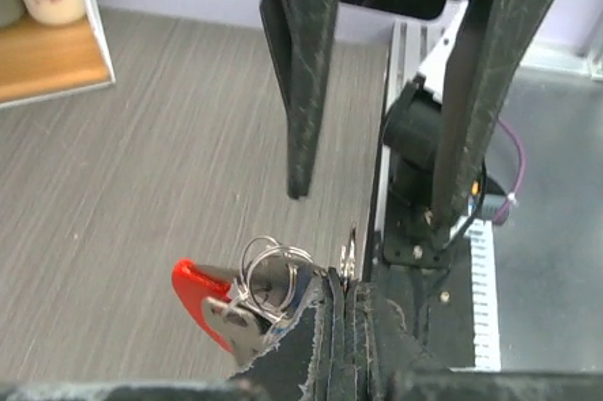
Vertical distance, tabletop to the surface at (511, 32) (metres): 0.39
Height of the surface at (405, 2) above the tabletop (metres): 0.37
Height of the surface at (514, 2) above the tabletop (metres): 0.40
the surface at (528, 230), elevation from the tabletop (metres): 0.00
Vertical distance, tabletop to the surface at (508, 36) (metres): 0.39
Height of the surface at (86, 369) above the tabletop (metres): 0.00
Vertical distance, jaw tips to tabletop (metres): 0.33
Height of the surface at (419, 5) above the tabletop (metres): 0.37
